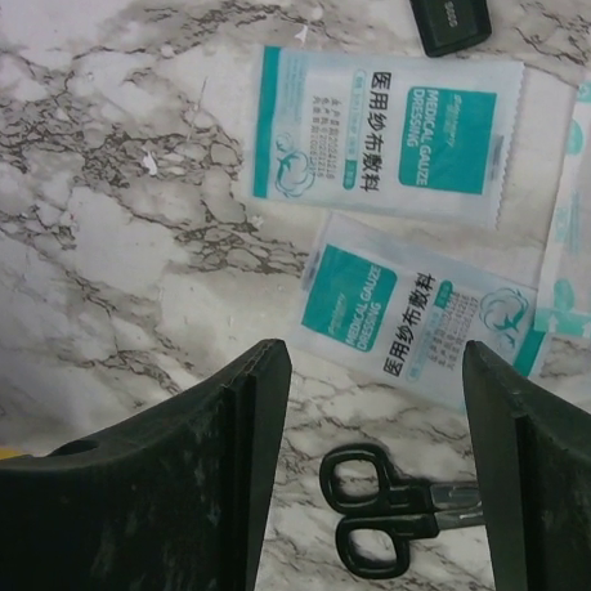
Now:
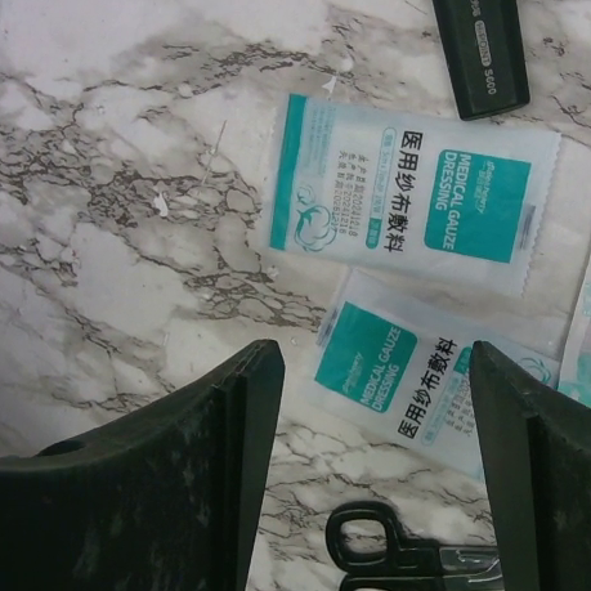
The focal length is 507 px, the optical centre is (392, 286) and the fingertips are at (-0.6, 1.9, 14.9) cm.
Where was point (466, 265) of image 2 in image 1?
[440, 200]
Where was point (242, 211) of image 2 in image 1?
[226, 164]
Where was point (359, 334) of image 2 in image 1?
[341, 275]
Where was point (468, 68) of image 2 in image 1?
[429, 3]
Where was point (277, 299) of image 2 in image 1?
[263, 247]
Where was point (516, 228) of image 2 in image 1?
[486, 159]
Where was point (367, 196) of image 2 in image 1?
[342, 138]
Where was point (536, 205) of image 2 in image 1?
[504, 135]
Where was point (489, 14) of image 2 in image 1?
out of view
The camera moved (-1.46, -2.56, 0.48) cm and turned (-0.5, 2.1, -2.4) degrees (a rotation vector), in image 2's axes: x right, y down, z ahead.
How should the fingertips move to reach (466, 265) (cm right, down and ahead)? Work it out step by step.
In image 1: (440, 200)
Lens distortion: small
With the camera's turn undone = (440, 200) rotated by (0.5, -2.1, 2.4) degrees = (425, 197)
Disparity in y = 197 − 265 = -68 px
Pixels from centre = 197 − 286 = -89 px
Depth = (focal length × move down − pixels from centre × move ahead) / disparity = (507 × (-2.56) − (-89) × 0.48) / (-68) = (-1297.92 − (-42.72)) / (-68) = -1255.2 / (-68) = 18.5 cm
Right of the camera = (x − centre x) × depth / focal length = (466 − 392) × 18.5 / 507 = 2.7 cm
Down from the camera = (y − centre y) × depth / focal length = (265 − 286) × 18.5 / 507 = -0.8 cm
From the fingertips = (right, down, depth) − fingertips = (2.7, -0.8, 18.5) − (-0.6, 1.9, 14.9) = (3.3, -2.7, 3.6) cm
Between the fingers? no
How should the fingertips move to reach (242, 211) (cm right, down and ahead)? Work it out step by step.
In image 1: (226, 164)
Lens distortion: small
With the camera's turn undone = (226, 164) rotated by (0.5, -2.1, 2.4) degrees = (210, 150)
Disparity in y = 150 − 211 = -61 px
Pixels from centre = 150 − 286 = -136 px
Depth = (focal length × move down − pixels from centre × move ahead) / disparity = (507 × (-2.56) − (-136) × 0.48) / (-61) = (-1297.92 − (-65.28)) / (-61) = -1232.64 / (-61) = 20.2 cm
Right of the camera = (x − centre x) × depth / focal length = (242 − 392) × 20.2 / 507 = -6.0 cm
Down from the camera = (y − centre y) × depth / focal length = (211 − 286) × 20.2 / 507 = -3.0 cm
From the fingertips = (right, down, depth) − fingertips = (-6.0, -3.0, 20.2) − (-0.6, 1.9, 14.9) = (-5.4, -4.9, 5.3) cm
Between the fingers? no
